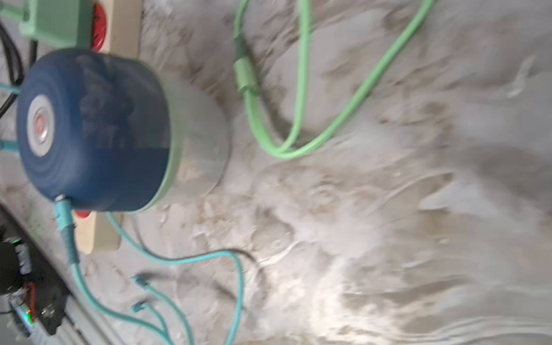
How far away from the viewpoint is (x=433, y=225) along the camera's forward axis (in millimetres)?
189

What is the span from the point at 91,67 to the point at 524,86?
201 millimetres

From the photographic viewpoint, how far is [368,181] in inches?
8.14

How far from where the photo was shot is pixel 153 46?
302 millimetres

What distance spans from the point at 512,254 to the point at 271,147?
0.133 metres

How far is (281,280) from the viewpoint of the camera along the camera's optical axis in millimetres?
232

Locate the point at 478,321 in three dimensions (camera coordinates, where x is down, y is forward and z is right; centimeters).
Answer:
(6.9, 17.6, 9.9)

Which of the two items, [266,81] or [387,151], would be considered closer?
[387,151]

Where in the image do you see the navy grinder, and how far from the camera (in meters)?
(95, 131), 0.168 meters

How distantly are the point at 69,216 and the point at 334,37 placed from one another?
0.175 meters

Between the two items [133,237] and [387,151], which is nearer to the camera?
[387,151]

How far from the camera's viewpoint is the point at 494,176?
6.99 inches

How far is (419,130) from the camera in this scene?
0.640 feet

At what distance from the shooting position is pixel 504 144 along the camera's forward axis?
17.7 cm

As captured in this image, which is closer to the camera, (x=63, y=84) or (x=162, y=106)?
(x=63, y=84)

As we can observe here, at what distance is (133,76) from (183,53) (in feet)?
0.331

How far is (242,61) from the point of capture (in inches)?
9.41

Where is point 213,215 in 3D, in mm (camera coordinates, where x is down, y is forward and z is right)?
(32, 264, -49)
